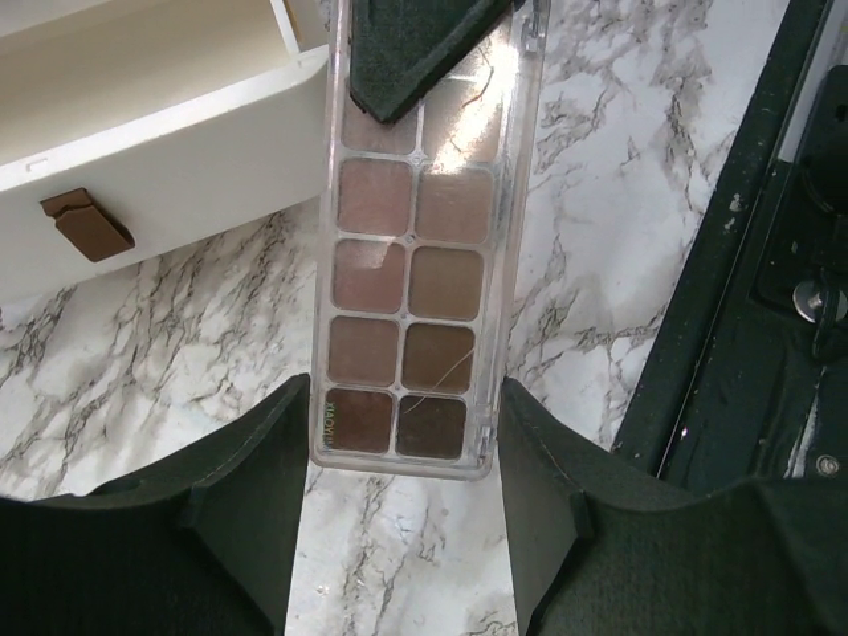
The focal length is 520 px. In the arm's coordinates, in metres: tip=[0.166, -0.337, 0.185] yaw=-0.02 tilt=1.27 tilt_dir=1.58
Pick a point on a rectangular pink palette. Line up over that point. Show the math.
Rectangular pink palette: pixel (422, 211)
Spot straight below the gripper: (404, 390)
Offset right in the picture ~ 0.008 m
Offset up in the picture ~ 0.040 m
Picture right, in the arm's axes = (cos(yaw), sin(yaw)) = (cos(-0.02), sin(-0.02)) = (1.000, -0.020)
Picture up, in the arm's axes = (-sin(yaw), cos(yaw)) = (0.020, 1.000)
Move = offset right * picture right + offset up * picture up = 0.008 * (1.000, -0.020) + 0.040 * (0.020, 1.000) = (0.009, 0.040) m
Goal = tip + move = (0.166, -0.337) + (0.009, 0.040) = (0.175, -0.297) m
Length of the move = sqrt(0.009**2 + 0.040**2) = 0.041 m
Lined up before the move (within 0.02 m)? 0.041 >= 0.02, so no
